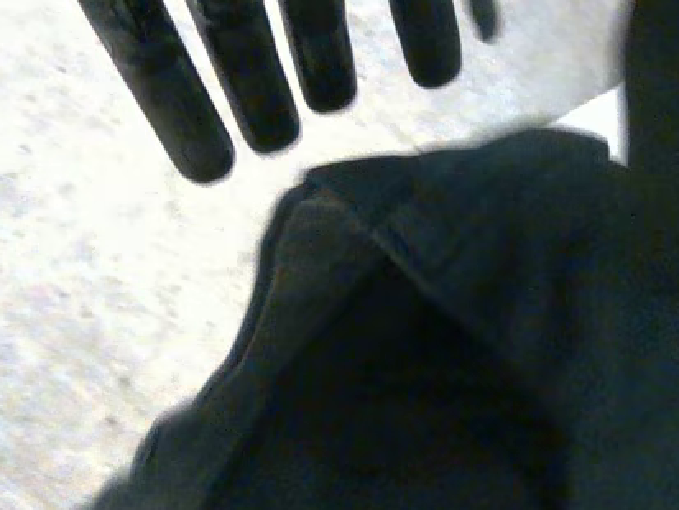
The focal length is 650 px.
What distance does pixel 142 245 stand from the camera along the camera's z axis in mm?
722

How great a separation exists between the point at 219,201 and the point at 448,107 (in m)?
0.394

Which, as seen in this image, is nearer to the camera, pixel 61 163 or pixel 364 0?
pixel 61 163

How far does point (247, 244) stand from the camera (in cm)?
77.4

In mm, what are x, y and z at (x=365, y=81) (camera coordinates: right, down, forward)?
(38, -246, 909)

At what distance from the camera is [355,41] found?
3.005 ft

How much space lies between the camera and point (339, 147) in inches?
33.96

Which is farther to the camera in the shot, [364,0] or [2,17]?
[364,0]

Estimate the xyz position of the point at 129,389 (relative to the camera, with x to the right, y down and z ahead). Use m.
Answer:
(-0.211, 0.135, 0.683)

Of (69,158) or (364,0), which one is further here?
(364,0)

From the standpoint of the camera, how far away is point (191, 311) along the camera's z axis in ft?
2.393

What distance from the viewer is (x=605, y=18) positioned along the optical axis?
46.03 inches

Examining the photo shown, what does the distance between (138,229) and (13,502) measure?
28.2cm

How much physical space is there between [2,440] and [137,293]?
17.8cm

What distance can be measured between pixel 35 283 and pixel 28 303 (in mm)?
20

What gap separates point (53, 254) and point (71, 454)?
197mm

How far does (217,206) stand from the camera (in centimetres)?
77.0

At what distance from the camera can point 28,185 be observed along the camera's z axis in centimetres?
68.7

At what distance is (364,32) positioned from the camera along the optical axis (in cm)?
92.8

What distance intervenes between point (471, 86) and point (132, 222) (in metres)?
0.559

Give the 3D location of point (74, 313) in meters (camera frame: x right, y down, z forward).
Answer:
(-0.263, 0.058, 0.678)
